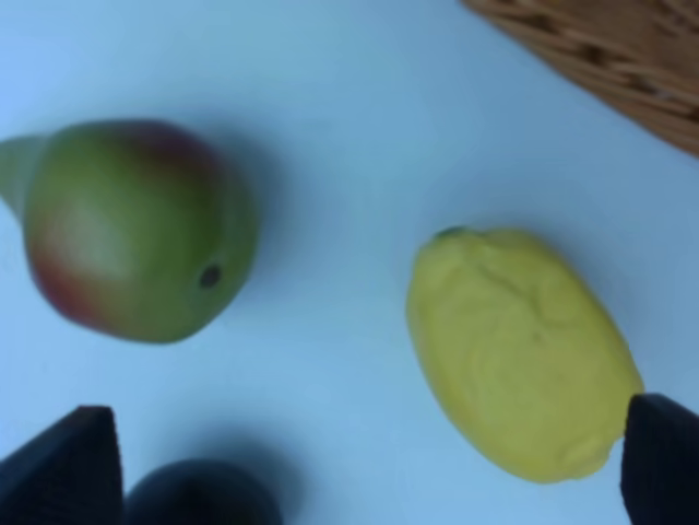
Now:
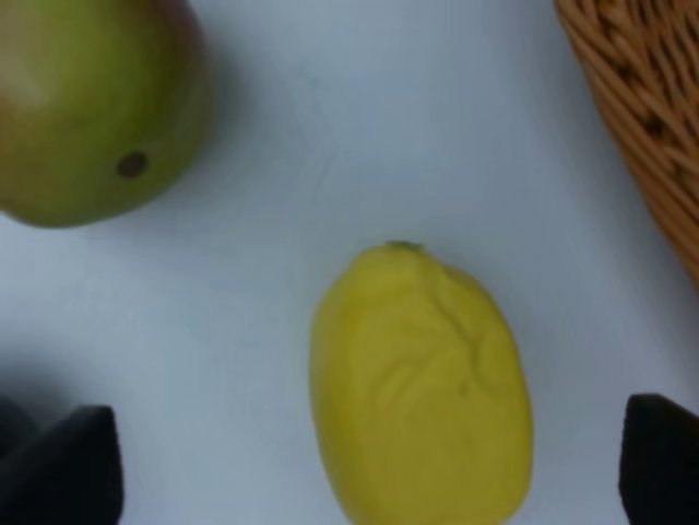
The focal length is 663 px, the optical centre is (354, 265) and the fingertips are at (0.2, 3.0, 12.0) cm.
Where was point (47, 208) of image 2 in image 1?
[161, 333]
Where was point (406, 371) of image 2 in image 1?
[483, 341]
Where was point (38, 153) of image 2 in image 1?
[133, 303]
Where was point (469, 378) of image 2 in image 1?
[537, 326]
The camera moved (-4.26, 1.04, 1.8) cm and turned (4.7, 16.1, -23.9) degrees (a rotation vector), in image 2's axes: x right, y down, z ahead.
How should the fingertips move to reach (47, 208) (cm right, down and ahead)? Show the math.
Same point in image 1: (161, 333)
Lens distortion: small
Without the rotation = (161, 333) rotated by (-4.7, -16.1, 23.9) degrees = (-88, 261)
Disparity in x = -88 − 47 = -135 px
Pixels from centre = -88 − 354 = -442 px
Depth = (focal length × move right − pixels from centre × move ahead) / disparity = (663 × (-4.26) − (-442) × 1.8) / (-135) = (-2824.38 − (-795.6)) / (-135) = -2028.78 / (-135) = 15.0 cm
Right of the camera = (x − centre x) × depth / focal length = (47 − 354) × 15.0 / 663 = -6.9 cm
Down from the camera = (y − centre y) × depth / focal length = (208 − 265) × 15.0 / 663 = -1.3 cm
From the fingertips = (right, down, depth) − fingertips = (-6.9, -1.3, 15.0) − (0.2, 3.0, 12.0) = (-7.1, -4.3, 3.0) cm
Between the fingers? no
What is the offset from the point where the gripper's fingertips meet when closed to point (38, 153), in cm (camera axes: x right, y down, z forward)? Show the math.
Same point in image 1: (133, 303)
Lens distortion: small
Without the rotation = (133, 303) rotated by (-4.7, -16.1, 23.9) degrees = (-105, 216)
Disparity in x = -105 − 38 = -143 px
Pixels from centre = -105 − 354 = -459 px
Depth = (focal length × move right − pixels from centre × move ahead) / disparity = (663 × (-4.26) − (-459) × 1.8) / (-143) = (-2824.38 − (-826.2)) / (-143) = -1998.18 / (-143) = 14.0 cm
Right of the camera = (x − centre x) × depth / focal length = (38 − 354) × 14.0 / 663 = -6.7 cm
Down from the camera = (y − centre y) × depth / focal length = (153 − 265) × 14.0 / 663 = -2.4 cm
From the fingertips = (right, down, depth) − fingertips = (-6.7, -2.4, 14.0) − (0.2, 3.0, 12.0) = (-6.9, -5.4, 2.0) cm
Between the fingers? no
